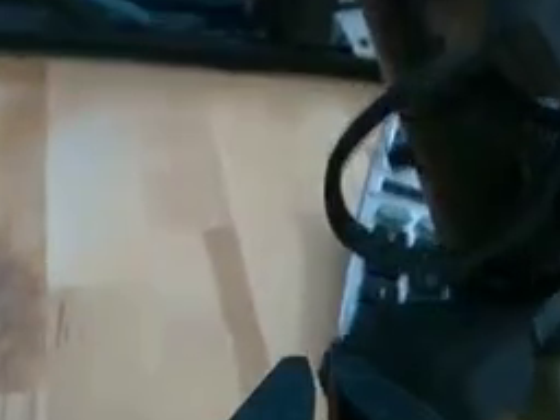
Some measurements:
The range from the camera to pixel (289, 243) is 36.5 centimetres.
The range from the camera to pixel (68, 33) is 43.8 centimetres.
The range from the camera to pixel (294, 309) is 33.3 centimetres.
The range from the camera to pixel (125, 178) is 37.3 centimetres.
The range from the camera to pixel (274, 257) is 35.6 centimetres.
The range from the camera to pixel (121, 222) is 34.8 centimetres.
